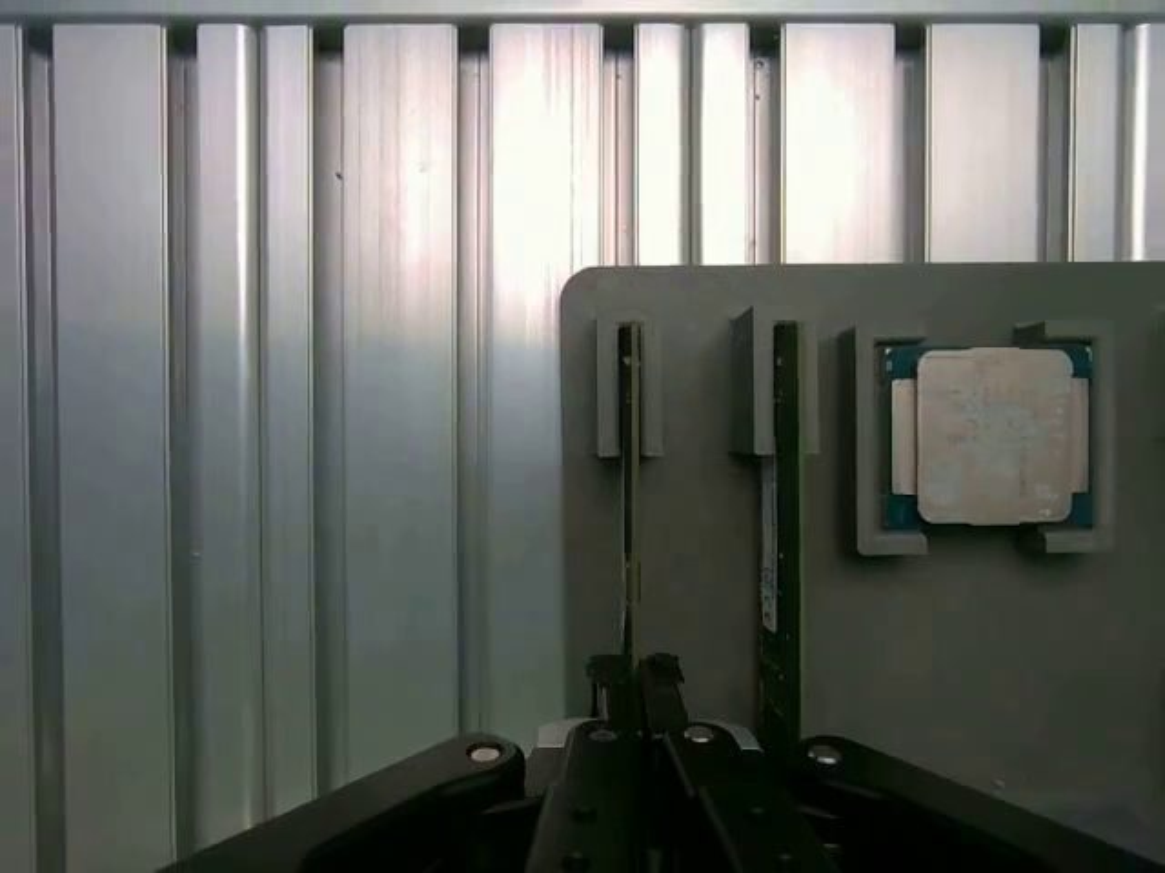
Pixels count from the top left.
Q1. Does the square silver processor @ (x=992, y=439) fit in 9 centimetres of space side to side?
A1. Yes.

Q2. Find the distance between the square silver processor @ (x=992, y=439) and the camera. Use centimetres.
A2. Roughly 17.4 centimetres.

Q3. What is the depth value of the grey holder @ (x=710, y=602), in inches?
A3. Roughly 7.4 inches.

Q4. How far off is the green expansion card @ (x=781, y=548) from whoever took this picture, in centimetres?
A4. Roughly 16.9 centimetres.

